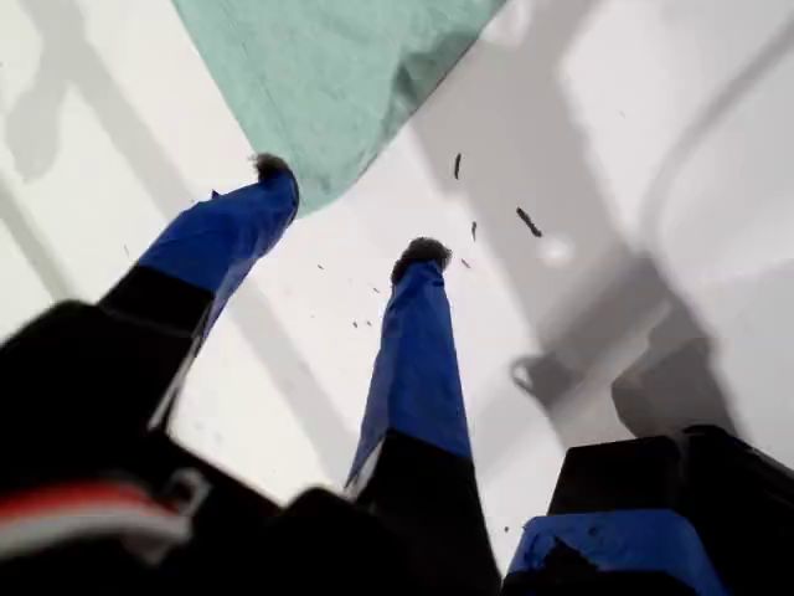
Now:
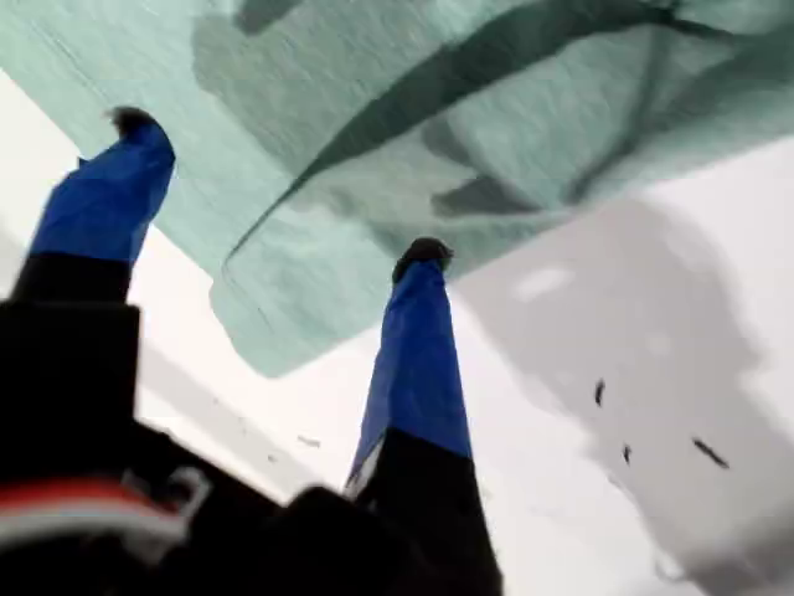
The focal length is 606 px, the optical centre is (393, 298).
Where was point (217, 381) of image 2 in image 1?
[213, 166]
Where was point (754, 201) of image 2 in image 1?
out of view
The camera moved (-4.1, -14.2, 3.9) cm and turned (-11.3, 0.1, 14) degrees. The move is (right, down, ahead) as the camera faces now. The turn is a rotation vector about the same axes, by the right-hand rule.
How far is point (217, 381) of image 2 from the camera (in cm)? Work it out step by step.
Same point in image 1: (213, 166)
Lens distortion: small
Without the rotation = (213, 166) rotated by (11.3, -0.1, -14) degrees = (158, 87)
Shift in y = 87 − 381 = -294 px
Pixels from centre = 87 − 298 = -211 px
Depth = (focal length × move down − pixels from centre × move ahead) ÷ shift = (606 × (-14.2) − (-211) × 3.9) ÷ (-294) = (-8605.2 − (-822.9)) ÷ (-294) = -7782.3 ÷ (-294) = 26.5 cm
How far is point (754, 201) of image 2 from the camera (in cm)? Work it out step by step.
Same point in image 1: out of view, so can't triangulate
Estimated depth ≈ 14.3 cm
